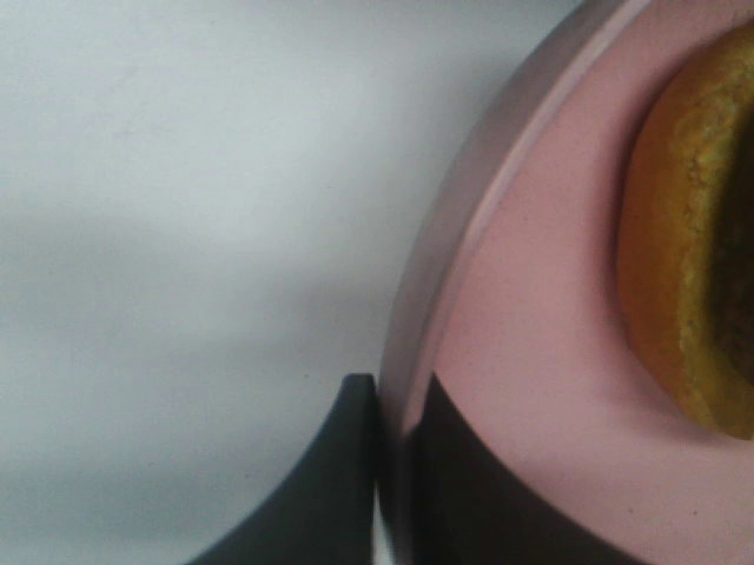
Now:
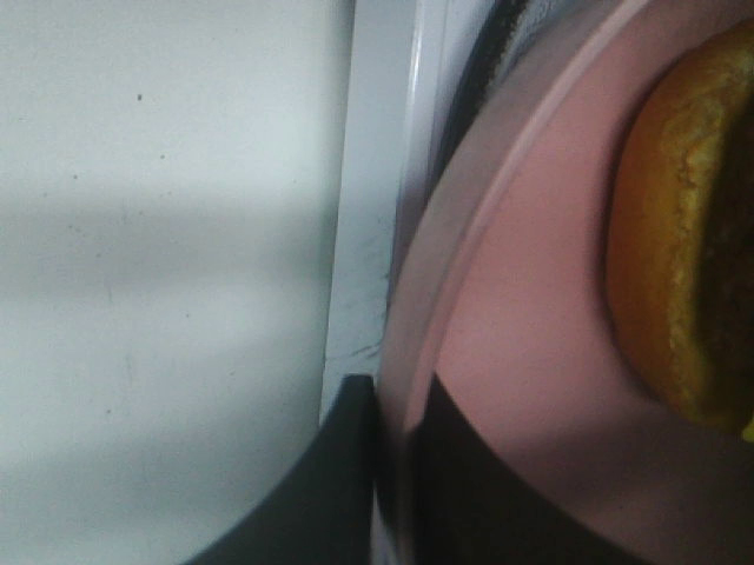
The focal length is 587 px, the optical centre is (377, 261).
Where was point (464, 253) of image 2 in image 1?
moved
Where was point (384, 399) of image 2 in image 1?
on the gripper
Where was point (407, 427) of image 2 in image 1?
on the gripper
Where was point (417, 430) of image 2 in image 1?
on the gripper
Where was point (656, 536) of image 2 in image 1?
out of view
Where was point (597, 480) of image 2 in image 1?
out of view
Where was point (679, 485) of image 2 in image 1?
out of view
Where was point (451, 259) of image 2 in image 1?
moved
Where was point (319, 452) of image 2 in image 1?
on the gripper
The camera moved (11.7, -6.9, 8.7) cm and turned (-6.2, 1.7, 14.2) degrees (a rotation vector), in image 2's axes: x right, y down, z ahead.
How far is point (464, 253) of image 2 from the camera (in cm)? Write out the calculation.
Match in image 1: it moved, so can't triangulate
Depth ≈ 8.4 cm
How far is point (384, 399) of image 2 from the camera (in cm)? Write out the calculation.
Match in image 1: it moves with the camera, so can't triangulate
Depth ≈ 9.9 cm
